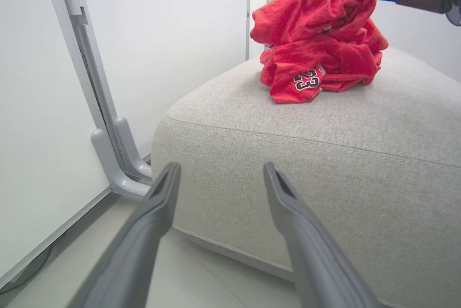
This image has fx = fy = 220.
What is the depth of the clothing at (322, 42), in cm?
31.1
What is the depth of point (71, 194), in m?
0.503
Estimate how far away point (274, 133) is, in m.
0.281
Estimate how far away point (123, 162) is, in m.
0.640
